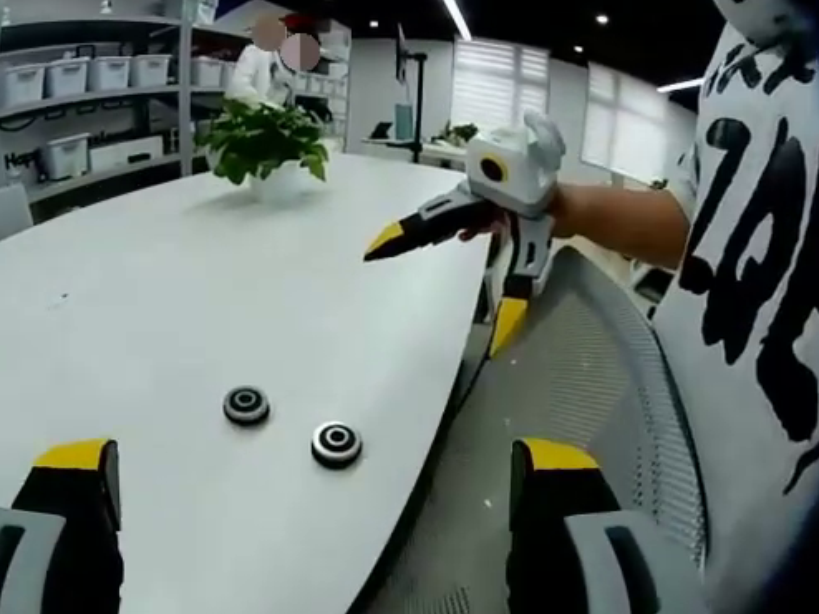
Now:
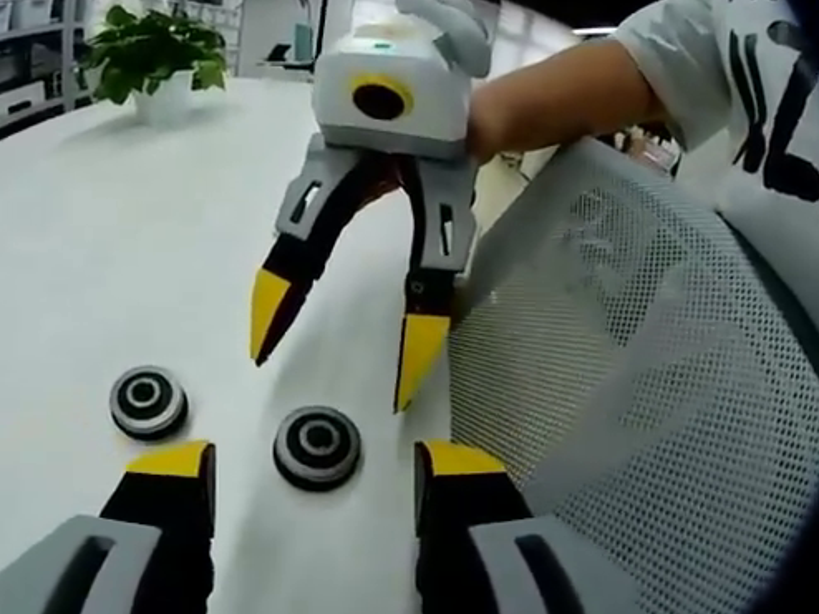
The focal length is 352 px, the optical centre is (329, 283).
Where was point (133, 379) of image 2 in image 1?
[239, 391]
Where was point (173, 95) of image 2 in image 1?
[283, 180]
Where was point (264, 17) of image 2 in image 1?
[368, 87]
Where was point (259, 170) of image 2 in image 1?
[347, 259]
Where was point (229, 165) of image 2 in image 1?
[325, 252]
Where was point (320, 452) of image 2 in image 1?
[337, 443]
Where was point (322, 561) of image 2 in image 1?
[322, 505]
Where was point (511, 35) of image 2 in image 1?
[601, 100]
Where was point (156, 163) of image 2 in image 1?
[268, 244]
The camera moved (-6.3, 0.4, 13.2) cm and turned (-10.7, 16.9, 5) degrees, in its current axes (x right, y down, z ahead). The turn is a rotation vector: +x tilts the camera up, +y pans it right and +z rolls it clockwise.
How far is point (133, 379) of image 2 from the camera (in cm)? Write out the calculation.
In image 1: (239, 391)
Lens distortion: too large to triangulate
Depth ≈ 16.6 cm
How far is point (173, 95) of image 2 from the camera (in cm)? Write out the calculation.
In image 1: (283, 180)
Lens distortion: too large to triangulate
Depth ≈ 66.9 cm
